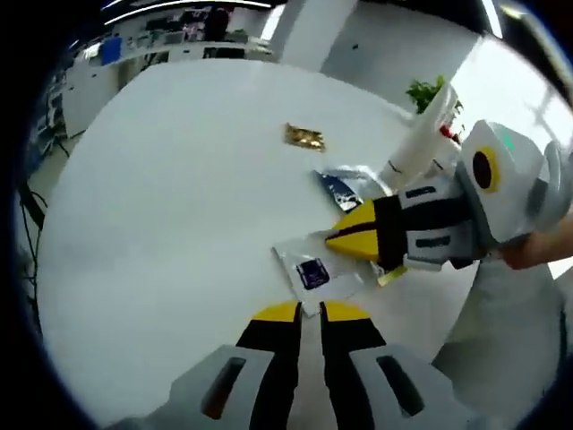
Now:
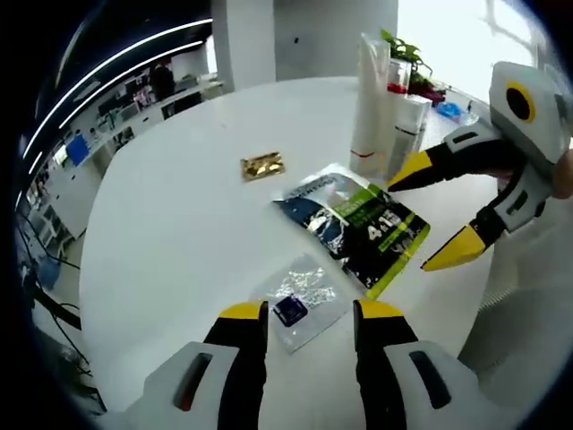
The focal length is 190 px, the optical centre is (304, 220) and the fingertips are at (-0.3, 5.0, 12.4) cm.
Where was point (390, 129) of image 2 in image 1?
[428, 159]
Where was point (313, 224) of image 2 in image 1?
[344, 205]
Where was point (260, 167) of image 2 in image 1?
[303, 137]
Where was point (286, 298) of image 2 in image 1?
[311, 261]
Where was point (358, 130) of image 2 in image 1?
[402, 150]
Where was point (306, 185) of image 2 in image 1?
[343, 171]
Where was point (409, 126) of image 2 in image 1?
[444, 163]
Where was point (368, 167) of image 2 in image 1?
[394, 180]
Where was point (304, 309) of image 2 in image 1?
[327, 276]
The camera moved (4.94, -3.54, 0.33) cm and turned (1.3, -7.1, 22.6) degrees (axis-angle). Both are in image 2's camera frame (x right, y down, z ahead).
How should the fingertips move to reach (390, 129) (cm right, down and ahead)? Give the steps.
Match in image 1: (428, 159)
Lens distortion: too large to triangulate
Estimated depth ≈ 19.5 cm
Right of the camera ≈ 10.4 cm
Down from the camera ≈ -11.1 cm
From the fingertips = (right, down, depth) - fingertips = (10.4, -11.1, 19.5) - (-0.3, 5.0, 12.4) = (10.7, -16.1, 7.1) cm
Between the fingers? no
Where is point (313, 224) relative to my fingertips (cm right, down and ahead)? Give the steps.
Match in image 1: (344, 205)
Lens distortion: small
Corrected for the turn = (344, 205) rotated by (-1.3, 7.1, -22.6) degrees = (360, 190)
Shift in x = 360 - 313 = 47 px
Pixels from centre = 360 - 304 = 56 px
Depth = (focal length · move right - pixels from centre · move ahead) / shift = (190 · 4.94 - 56 · 0.33) / 47 = (938.6 - 18.48) / 47 = 920.12 / 47 = 19.6 cm
Right of the camera = (x - centre x) · depth / focal length = (313 - 304) · 19.6 / 190 = 0.9 cm
Down from the camera = (y - centre y) · depth / focal length = (224 - 220) · 19.6 / 190 = 0.4 cm
From the fingertips = (right, down, depth) - fingertips = (0.9, 0.4, 19.6) - (-0.3, 5.0, 12.4) = (1.2, -4.6, 7.2) cm
Between the fingers? no
